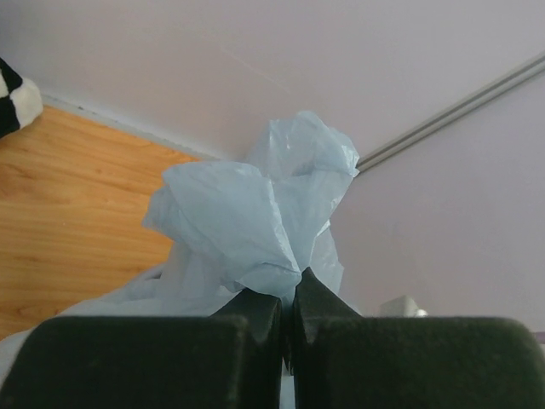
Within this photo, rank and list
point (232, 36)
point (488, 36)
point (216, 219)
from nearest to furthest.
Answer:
point (216, 219), point (232, 36), point (488, 36)

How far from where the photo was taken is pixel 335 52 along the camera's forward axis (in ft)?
2.06

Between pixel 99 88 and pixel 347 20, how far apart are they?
0.42 metres

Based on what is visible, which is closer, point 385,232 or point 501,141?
point 501,141

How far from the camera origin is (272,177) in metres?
0.12

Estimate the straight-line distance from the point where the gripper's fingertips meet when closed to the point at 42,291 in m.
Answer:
0.47

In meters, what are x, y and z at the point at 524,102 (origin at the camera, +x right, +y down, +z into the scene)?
(0.511, -0.206, 0.716)

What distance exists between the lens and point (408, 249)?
0.83 meters

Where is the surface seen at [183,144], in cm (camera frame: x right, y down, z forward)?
(-18.6, -12.5, 78.1)

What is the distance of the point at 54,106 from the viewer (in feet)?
2.02

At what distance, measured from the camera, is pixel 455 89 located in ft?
2.46

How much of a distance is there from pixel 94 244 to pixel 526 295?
2.445 ft

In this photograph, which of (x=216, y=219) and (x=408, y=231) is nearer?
(x=216, y=219)

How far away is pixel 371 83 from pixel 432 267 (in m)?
0.41

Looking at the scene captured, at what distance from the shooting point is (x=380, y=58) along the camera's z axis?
652 mm

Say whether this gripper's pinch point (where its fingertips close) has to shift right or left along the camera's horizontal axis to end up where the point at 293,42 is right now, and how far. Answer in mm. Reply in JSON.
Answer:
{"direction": "right", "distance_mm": 28}

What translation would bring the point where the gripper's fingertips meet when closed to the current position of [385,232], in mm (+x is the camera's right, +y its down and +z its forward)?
(269, 48, 736)

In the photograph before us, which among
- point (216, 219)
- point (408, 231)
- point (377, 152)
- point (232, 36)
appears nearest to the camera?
point (216, 219)

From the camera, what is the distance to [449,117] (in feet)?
2.63

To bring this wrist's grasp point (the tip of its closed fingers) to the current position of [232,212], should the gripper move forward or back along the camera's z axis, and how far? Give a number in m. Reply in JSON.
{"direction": "back", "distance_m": 0.045}

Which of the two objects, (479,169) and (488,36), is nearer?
(488,36)

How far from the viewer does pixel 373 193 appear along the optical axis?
935mm

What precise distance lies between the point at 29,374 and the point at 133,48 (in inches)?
24.47

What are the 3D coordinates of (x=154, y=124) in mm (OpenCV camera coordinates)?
(-228, -154, 724)

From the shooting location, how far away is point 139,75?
0.61 metres

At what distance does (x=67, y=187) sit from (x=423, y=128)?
74.3 centimetres

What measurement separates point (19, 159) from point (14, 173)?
2.3 centimetres
